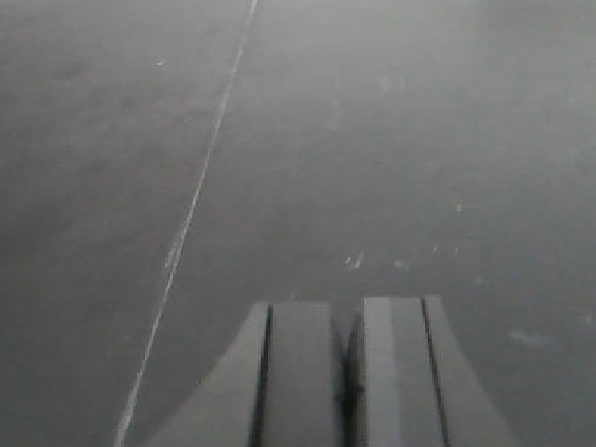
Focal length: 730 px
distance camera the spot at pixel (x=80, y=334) 31.2 cm
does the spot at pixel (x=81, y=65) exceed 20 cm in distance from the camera Yes
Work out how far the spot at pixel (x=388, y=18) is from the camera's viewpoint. 51.7 cm
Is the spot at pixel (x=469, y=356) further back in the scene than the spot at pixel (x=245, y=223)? No
